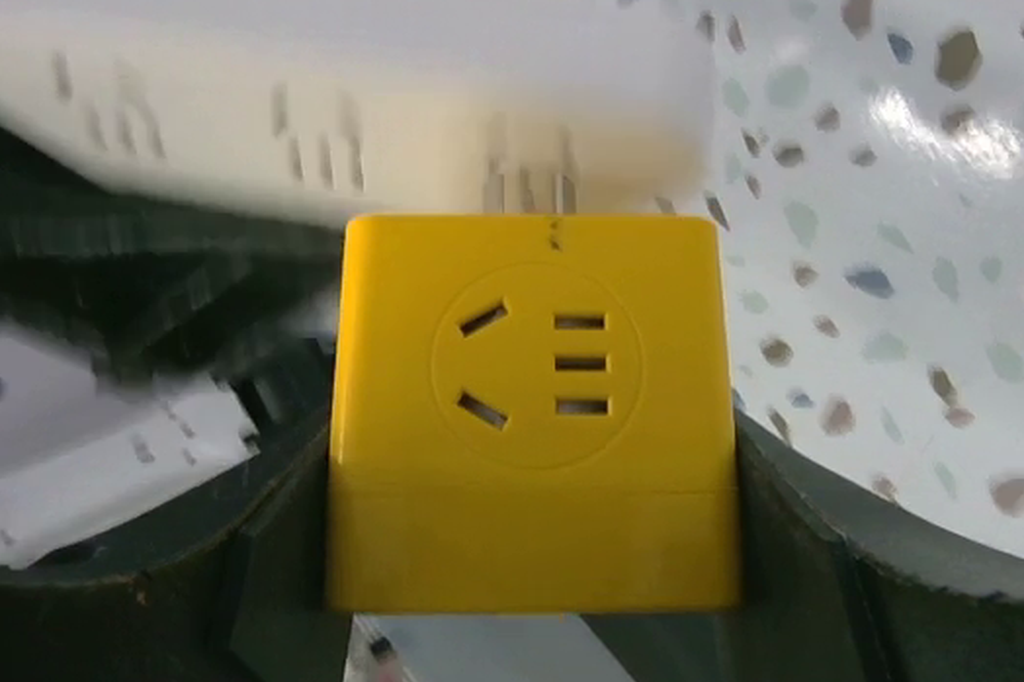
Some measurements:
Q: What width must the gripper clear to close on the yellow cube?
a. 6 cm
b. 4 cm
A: a.
